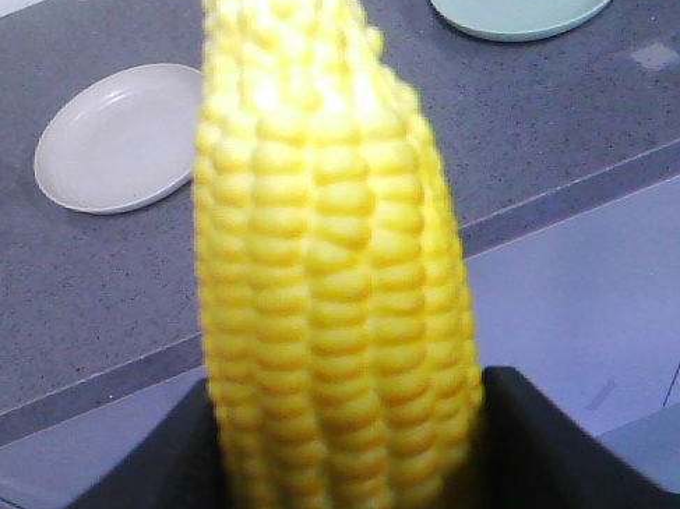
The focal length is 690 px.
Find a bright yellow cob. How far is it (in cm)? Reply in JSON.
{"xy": [338, 327], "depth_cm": 9.0}
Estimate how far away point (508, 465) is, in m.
0.101
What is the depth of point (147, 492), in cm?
8.4
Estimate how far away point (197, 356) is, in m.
0.578
